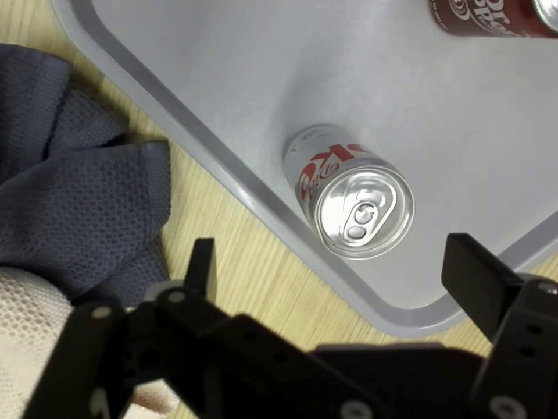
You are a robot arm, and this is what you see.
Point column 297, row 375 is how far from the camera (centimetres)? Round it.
8

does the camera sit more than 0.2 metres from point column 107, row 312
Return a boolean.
False

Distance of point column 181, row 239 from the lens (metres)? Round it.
0.34

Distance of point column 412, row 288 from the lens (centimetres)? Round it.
38

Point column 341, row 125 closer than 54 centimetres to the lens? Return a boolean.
True

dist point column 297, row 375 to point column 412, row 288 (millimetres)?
324

